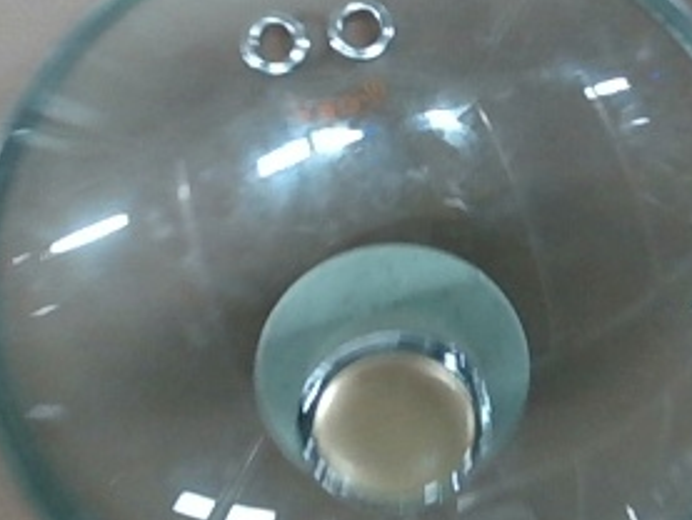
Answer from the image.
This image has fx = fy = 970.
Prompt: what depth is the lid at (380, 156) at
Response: 26.0 centimeters.

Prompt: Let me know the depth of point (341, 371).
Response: 22.5 centimeters.

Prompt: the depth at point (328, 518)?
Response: 29.7 centimeters.

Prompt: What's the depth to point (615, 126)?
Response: 25.7 centimeters.

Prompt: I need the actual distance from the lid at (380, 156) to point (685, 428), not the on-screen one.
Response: 12.3 centimeters.

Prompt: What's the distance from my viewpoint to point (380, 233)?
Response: 26.7 centimeters.

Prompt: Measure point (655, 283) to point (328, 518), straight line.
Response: 11.9 centimeters.

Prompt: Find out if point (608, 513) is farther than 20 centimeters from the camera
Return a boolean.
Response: True

